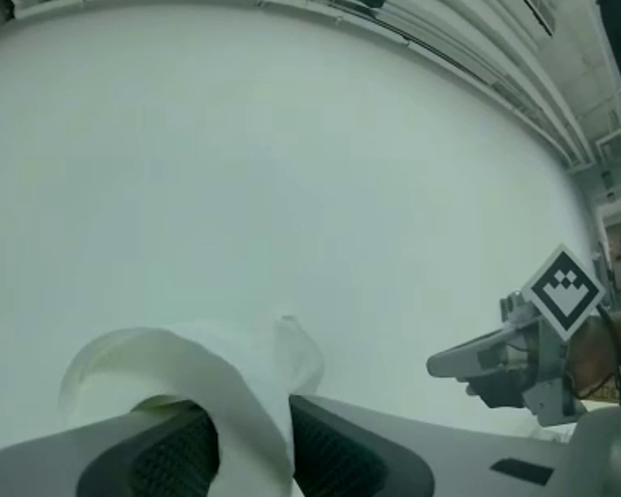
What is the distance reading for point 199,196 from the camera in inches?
21.13

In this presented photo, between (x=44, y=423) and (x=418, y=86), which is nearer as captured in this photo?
(x=44, y=423)

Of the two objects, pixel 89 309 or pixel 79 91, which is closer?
pixel 89 309

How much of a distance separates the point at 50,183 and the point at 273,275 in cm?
60.5

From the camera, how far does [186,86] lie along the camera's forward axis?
24.29 inches

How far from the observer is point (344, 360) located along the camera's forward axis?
1.897 ft

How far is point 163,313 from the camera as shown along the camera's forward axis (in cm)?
42.6

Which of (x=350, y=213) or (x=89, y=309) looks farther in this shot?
(x=350, y=213)

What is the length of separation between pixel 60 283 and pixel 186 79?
26.91 inches

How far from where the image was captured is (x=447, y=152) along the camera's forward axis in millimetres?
1077

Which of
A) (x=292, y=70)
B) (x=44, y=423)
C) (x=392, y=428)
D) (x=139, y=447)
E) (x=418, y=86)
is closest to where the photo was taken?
(x=139, y=447)

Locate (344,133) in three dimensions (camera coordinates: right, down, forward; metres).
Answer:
(0.121, -0.381, 0.802)

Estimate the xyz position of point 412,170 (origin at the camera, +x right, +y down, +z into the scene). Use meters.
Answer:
(0.376, -0.288, 0.898)

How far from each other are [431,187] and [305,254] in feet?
2.02

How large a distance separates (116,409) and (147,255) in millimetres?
462

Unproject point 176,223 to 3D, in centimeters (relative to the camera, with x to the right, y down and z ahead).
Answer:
(-29.7, -6.4, 49.4)

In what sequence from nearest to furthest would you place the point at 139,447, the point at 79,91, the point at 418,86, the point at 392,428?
the point at 139,447, the point at 392,428, the point at 79,91, the point at 418,86

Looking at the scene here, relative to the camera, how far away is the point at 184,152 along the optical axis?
0.55 metres

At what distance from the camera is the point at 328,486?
7.0cm

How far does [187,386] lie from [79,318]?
502mm

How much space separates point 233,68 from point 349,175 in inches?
20.68

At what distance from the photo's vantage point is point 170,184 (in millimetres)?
513

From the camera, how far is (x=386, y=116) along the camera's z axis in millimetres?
939
